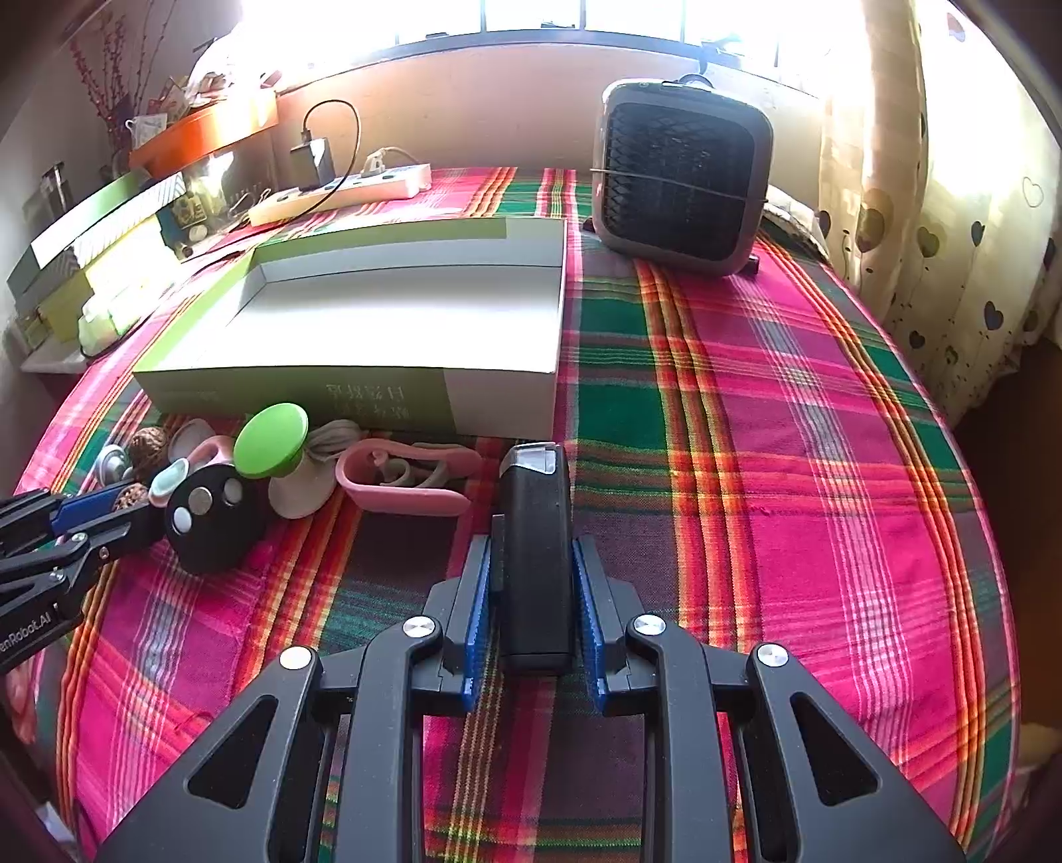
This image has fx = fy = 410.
Which way does the plaid cloth at (763, 465) travel if it's shoved inward, toward the photo's middle, left or right?
Left
If I tell you to grab whichever is farther left in the image, which do you take, the grey heater at (680, 176) or the pink clip at (404, 482)?
The pink clip
If this photo were printed on clear film and viewed from the front, would the grey heater at (680, 176) be on the left or right of the pink clip at (404, 482)?
Right
If a function returns true when its first argument is nearer the camera, does `check(the black bar at (534, 551), the grey heater at (680, 176))` return true?
Yes
